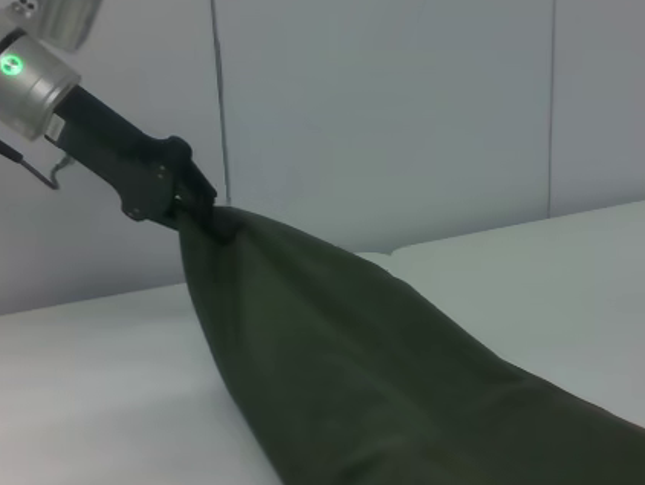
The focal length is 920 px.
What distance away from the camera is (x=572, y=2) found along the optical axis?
1001 mm

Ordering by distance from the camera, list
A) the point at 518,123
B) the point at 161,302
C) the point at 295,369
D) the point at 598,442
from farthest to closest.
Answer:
the point at 518,123, the point at 161,302, the point at 295,369, the point at 598,442

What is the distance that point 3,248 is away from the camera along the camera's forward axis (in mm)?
839

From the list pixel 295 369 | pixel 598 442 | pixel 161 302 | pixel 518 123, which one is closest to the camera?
pixel 598 442

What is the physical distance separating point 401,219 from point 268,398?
42.2 centimetres

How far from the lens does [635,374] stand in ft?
2.084

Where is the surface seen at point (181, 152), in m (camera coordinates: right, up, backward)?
(-0.102, 0.065, -0.669)

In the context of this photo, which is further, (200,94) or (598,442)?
(200,94)

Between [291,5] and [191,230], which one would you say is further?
[291,5]

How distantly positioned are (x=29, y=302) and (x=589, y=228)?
0.579 metres

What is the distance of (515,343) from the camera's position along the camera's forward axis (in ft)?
2.310

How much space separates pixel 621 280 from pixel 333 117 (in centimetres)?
31.8

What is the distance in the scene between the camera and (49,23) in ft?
2.084

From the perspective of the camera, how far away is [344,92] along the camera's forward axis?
923 mm

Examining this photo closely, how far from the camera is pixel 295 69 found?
0.896 metres

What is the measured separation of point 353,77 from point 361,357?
0.383m

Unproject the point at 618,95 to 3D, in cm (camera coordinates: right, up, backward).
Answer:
(34.1, 16.9, -105.9)

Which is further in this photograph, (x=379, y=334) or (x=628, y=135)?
(x=628, y=135)

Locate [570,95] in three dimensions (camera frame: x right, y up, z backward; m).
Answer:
(0.279, 0.165, -1.034)

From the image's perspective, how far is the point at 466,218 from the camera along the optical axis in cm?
102.4

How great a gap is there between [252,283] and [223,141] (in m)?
0.242

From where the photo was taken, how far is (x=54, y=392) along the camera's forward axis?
2.186 ft

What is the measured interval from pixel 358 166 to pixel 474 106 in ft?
0.485
